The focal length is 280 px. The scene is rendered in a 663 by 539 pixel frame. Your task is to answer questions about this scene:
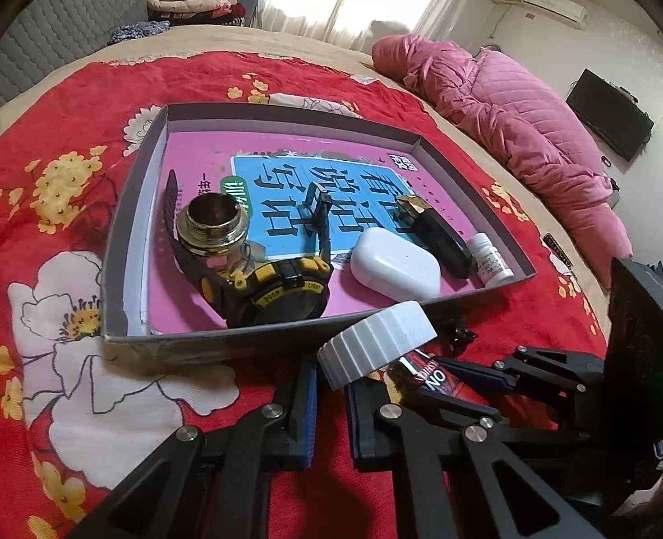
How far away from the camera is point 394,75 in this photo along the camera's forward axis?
34.17 inches

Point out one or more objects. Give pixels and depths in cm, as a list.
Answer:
- smooth white earbud case (396, 266): 15.4 cm
- brass threaded fitting (211, 227): 11.3 cm
- bright red plush blanket (254, 78): 32.9 cm
- shallow grey cardboard box (123, 250): 10.7 cm
- black-and-yellow watch (281, 290): 10.0 cm

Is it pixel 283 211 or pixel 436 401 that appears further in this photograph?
pixel 283 211

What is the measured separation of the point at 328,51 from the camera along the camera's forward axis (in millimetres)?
954

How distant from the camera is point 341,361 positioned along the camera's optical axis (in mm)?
97

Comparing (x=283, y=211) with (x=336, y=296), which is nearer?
(x=336, y=296)

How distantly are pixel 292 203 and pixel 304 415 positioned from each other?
0.15 m

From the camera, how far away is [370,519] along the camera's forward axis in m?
0.09

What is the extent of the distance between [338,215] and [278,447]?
0.16 metres

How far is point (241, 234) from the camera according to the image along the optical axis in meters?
0.12

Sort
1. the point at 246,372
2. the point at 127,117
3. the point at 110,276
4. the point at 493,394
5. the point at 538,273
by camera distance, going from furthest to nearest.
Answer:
the point at 538,273 → the point at 127,117 → the point at 493,394 → the point at 246,372 → the point at 110,276

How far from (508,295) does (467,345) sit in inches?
3.24

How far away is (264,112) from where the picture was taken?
23.7cm

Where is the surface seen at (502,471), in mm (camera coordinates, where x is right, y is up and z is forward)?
(46, -53, 49)

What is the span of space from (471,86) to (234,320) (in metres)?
1.05

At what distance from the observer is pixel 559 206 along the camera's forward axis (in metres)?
0.56

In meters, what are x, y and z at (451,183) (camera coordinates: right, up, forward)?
(0.138, 0.100, 0.287)

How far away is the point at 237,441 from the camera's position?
0.06 meters
